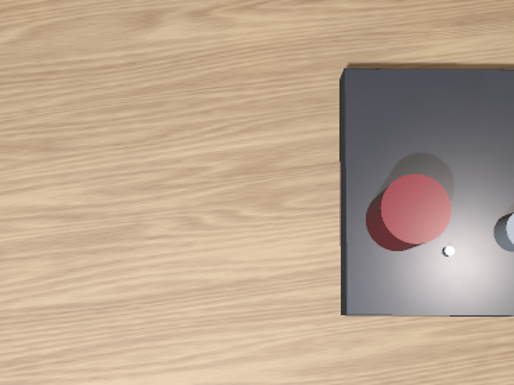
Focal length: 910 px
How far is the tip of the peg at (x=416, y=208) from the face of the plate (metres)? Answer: Around 0.05 m.
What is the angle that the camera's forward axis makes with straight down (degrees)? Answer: Around 7 degrees.
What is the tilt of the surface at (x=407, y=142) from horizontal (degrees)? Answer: Around 0 degrees.
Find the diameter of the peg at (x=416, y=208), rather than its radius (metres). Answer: Around 0.03 m.
